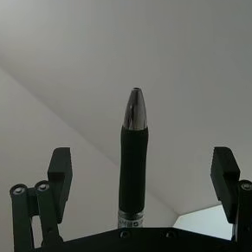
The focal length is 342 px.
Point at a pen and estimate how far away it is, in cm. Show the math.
Pixel: (135, 155)
Edges: (120, 153), (146, 154)
Span in pixels = √((146 - 120)² + (154 - 153)²) = 26 px
Physical span ≈ 1.1 cm
Distance from the camera = focal length · physical span / span in pixels = 342 · 1.1 / 26 = 14.5 cm
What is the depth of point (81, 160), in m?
0.88
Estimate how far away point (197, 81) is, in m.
0.51
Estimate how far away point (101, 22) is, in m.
0.54
